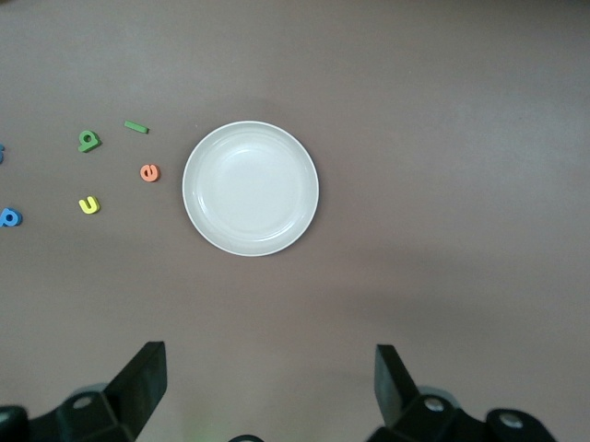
Checking the spot at pixel [539, 295] against the spot at pixel [241, 52], the one with less depth is the spot at pixel [241, 52].
The camera's distance to the spot at pixel [568, 196] comes out to 55.2 cm.
Along the camera's viewing axis, the spot at pixel [132, 388] is 11.8 cm out.
Between the spot at pixel [492, 123] and the spot at pixel [525, 360], the distance is 40.8 cm.
The camera sees the spot at pixel [110, 156] at a depth of 53.4 cm.
In this image, the spot at pixel [525, 360] is behind the spot at pixel [492, 123] by roughly 8.2 cm.
The vector from the spot at pixel [539, 295] to the spot at pixel [110, 156] has a length of 72.1 cm.
